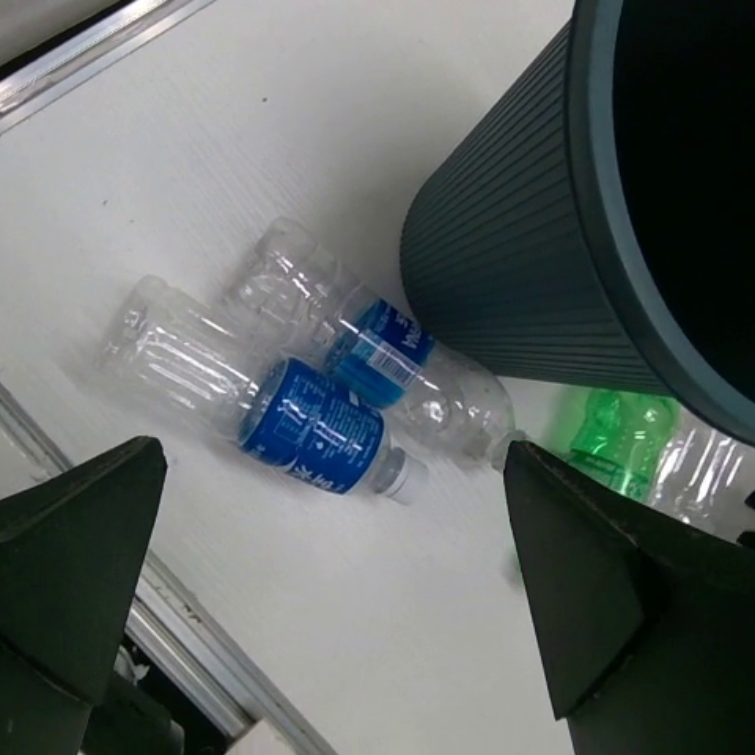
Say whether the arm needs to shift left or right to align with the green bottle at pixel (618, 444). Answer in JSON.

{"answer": "right"}

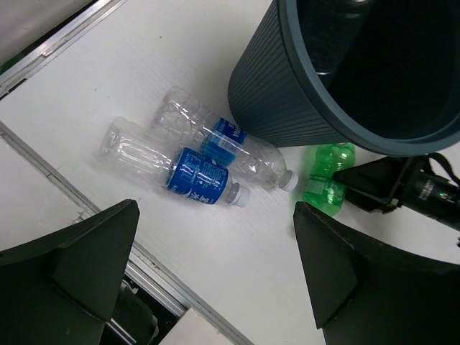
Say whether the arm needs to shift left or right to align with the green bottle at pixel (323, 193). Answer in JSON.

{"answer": "right"}

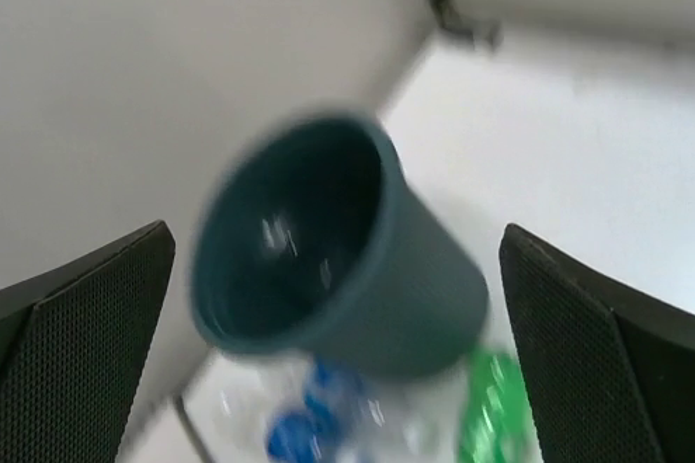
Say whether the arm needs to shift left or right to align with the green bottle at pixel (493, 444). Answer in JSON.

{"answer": "right"}

